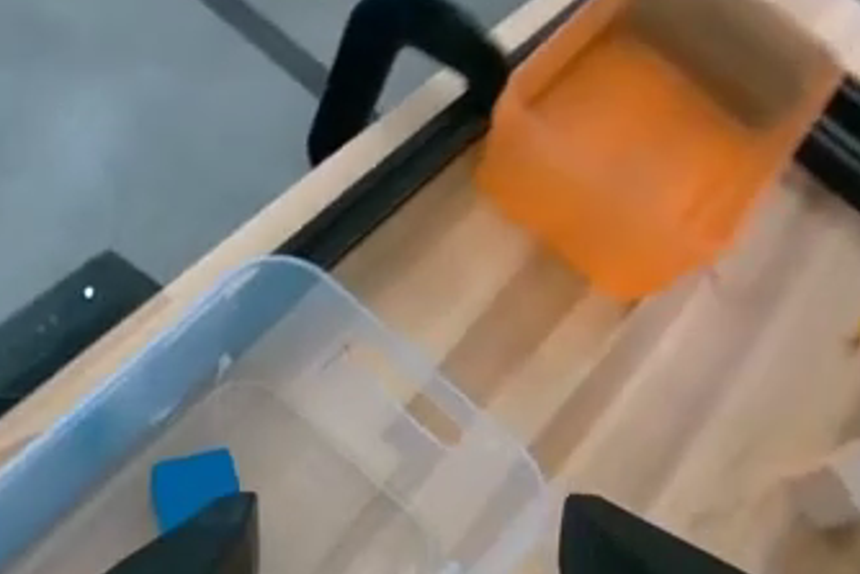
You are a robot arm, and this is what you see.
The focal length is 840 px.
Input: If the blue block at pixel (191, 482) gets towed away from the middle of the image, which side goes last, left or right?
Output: right
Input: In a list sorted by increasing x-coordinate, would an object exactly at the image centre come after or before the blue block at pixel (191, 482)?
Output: after
